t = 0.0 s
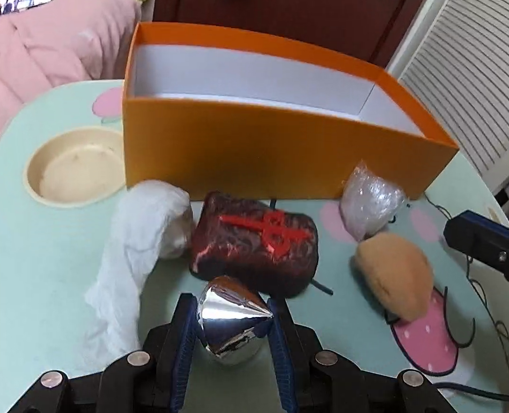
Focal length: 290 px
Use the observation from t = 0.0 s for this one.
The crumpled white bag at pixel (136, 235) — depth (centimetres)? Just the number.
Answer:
10.3
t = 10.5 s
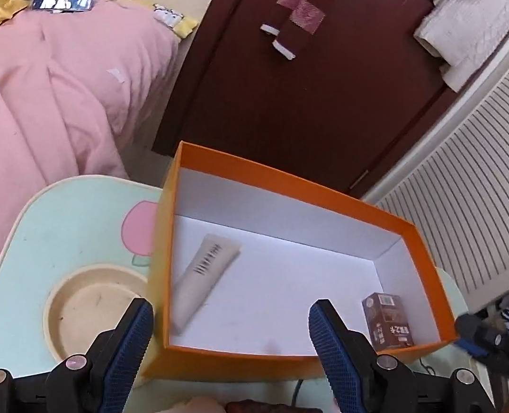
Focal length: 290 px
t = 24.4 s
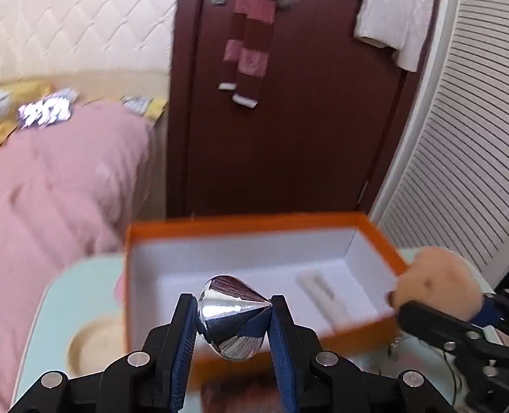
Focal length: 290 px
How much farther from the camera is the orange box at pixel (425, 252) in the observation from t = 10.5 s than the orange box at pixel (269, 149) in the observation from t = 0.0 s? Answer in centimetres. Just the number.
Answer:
10.2
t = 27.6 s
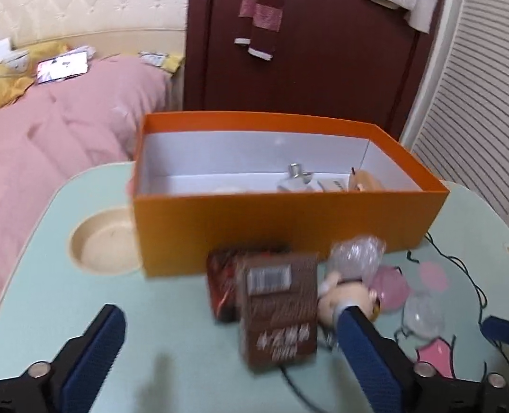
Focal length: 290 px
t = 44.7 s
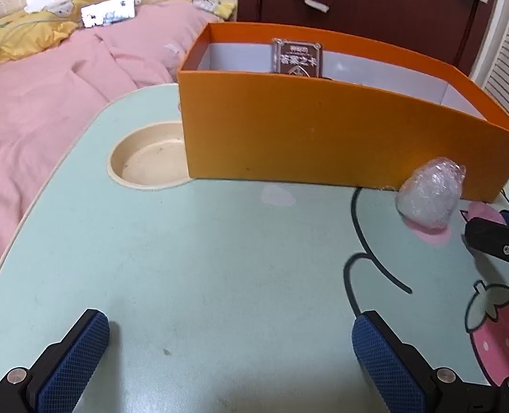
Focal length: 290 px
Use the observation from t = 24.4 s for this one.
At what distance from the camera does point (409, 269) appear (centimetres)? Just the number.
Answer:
15.6
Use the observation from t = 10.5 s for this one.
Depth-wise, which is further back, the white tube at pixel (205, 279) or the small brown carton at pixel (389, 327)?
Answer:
small brown carton
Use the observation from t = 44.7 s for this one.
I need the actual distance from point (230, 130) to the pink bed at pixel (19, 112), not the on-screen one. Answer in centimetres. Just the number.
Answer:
39.3
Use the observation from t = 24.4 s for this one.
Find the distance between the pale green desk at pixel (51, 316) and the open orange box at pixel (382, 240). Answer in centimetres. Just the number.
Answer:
32.9
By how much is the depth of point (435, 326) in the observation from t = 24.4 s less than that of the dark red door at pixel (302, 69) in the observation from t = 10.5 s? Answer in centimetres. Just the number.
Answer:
66.2
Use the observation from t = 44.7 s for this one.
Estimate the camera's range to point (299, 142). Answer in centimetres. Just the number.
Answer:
15.0
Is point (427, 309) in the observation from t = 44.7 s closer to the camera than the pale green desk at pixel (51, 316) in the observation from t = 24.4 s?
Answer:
yes
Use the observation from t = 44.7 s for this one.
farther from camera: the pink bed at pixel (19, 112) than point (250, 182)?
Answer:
yes
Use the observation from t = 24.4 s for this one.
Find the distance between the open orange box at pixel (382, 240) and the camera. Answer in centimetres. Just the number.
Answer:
27.4
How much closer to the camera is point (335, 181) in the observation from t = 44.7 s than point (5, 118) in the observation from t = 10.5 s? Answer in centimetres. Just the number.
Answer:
5.3
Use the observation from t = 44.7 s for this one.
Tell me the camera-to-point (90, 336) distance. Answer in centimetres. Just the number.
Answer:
8.5
